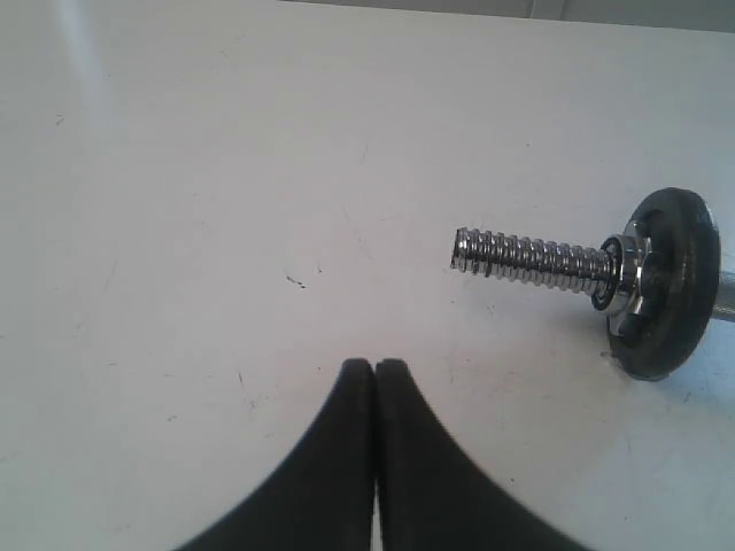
- How far to the side of the end effector does the shiny nut near (621, 282) lie?
- right: 10.6 centimeters
- distance left right from fingers to the dark disc near (672, 287)?
- right: 11.8 centimeters
- What distance separates the shiny nut near (621, 282) from the camera?
- 23.8 centimeters
- Would a 20 centimeters advance of the TCP along its approach vector fall short of the dark disc near (672, 287)?
- no
